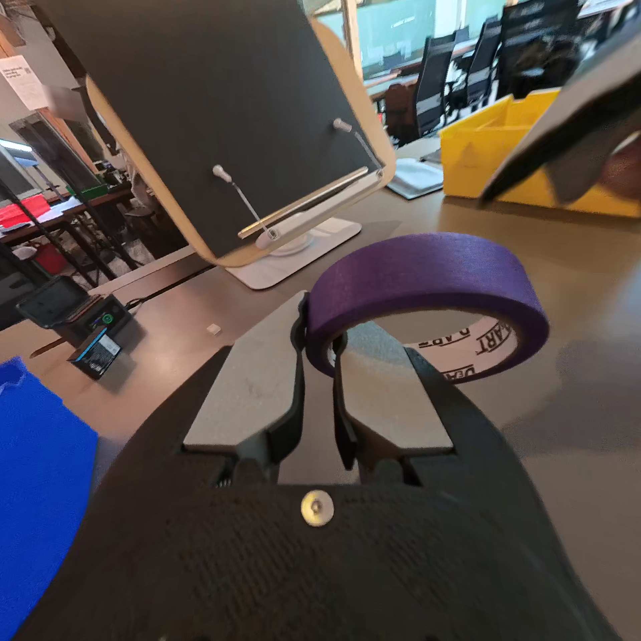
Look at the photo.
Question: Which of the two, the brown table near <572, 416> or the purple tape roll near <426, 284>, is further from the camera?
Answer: brown table

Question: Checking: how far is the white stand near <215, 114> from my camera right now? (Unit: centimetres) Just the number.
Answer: 30.0

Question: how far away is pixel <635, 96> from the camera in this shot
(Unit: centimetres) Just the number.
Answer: 12.3

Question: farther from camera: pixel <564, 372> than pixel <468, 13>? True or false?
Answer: false

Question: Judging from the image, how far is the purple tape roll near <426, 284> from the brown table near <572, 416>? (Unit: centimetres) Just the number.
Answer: 19.2

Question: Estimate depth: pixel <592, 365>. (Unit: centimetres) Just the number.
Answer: 20.7

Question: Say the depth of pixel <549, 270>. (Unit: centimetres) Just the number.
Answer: 29.3

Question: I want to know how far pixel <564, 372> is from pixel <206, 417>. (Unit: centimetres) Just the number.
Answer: 25.9

